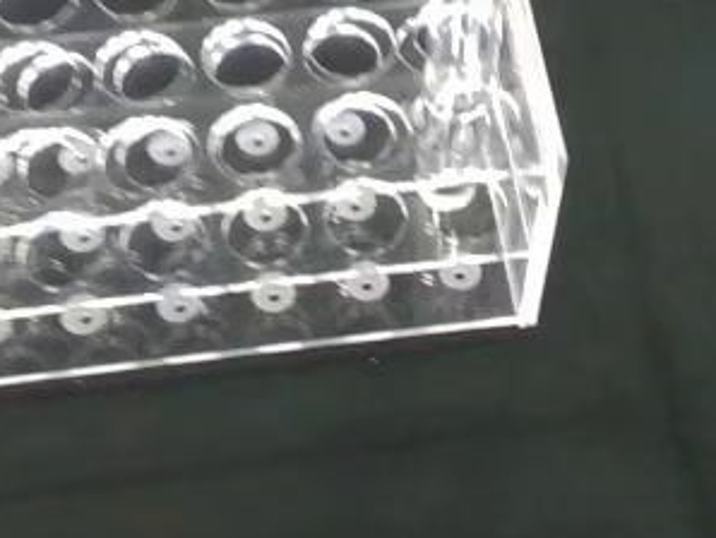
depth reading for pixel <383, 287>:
374 mm.
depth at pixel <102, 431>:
357 mm.
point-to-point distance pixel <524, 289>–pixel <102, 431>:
108 mm.
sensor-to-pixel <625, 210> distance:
390 mm.
